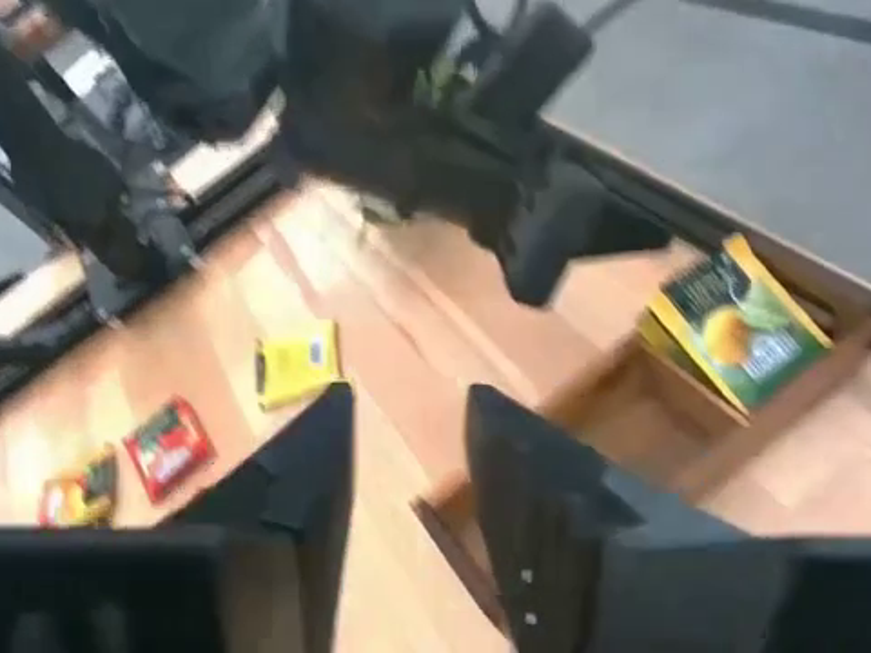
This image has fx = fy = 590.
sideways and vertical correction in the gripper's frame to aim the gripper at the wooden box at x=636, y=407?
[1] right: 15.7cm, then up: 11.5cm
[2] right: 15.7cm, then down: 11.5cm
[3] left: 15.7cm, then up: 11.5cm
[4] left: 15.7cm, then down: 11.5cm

[2]

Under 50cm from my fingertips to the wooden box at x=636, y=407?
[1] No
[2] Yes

[2]

